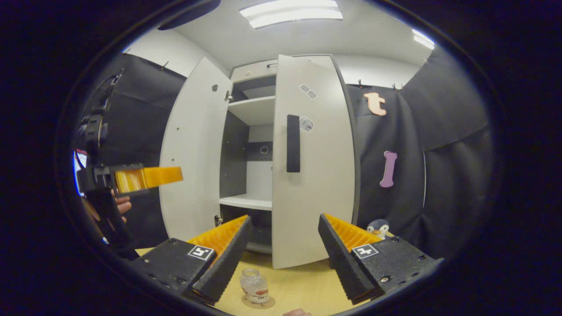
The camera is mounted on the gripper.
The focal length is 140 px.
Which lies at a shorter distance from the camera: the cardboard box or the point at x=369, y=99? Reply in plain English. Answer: There isn't a cardboard box in this view.
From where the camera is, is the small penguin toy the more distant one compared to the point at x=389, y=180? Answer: No
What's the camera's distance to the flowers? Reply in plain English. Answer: I can't tell, because I don't see any flowers.
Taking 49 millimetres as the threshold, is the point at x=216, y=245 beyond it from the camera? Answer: Yes
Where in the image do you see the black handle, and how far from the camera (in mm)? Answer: x=293, y=142, 355 millimetres
